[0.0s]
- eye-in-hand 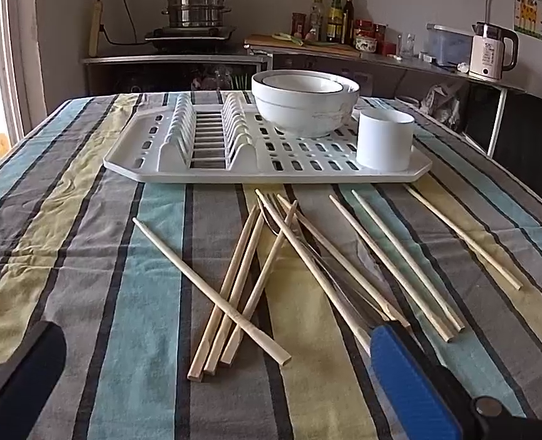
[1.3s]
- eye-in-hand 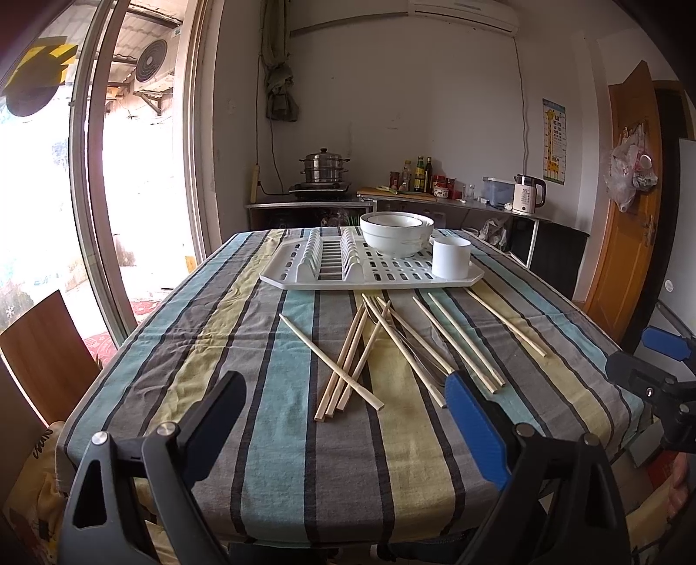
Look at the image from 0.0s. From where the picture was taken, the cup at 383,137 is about 42.0 centimetres away.
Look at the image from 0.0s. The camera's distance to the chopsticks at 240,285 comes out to 26.6 centimetres.
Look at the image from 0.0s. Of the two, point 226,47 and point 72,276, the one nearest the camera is point 72,276.
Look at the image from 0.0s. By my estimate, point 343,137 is 54.6 centimetres from the camera.
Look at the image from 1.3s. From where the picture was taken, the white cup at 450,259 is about 41.5 centimetres away.
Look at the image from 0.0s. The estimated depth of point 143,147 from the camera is 46.4 centimetres.
